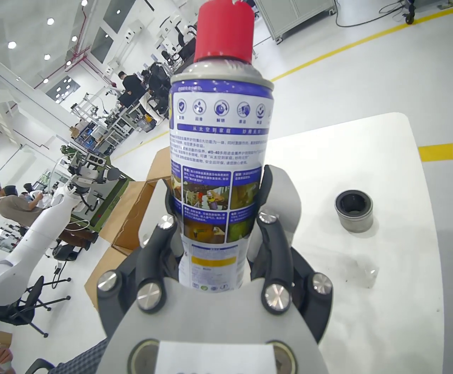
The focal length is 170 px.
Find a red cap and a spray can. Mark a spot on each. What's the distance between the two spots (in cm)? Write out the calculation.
Red cap: pixel (225, 23), depth ≈ 7.7 cm
Spray can: pixel (221, 101), depth ≈ 7.5 cm
Offset in the image plane ≈ 4.0 cm
Depth offset = 7.7 − 7.5 = 0.2 cm
Straight-line distance = √(offset in the image plane² + depth offset²) = √(4.0² + 0.2²) = 4.0 cm
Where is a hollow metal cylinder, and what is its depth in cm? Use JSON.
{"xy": [353, 204], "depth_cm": 26.8}
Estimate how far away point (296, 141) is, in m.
0.49
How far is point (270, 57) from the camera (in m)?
2.62
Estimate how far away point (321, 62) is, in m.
1.71
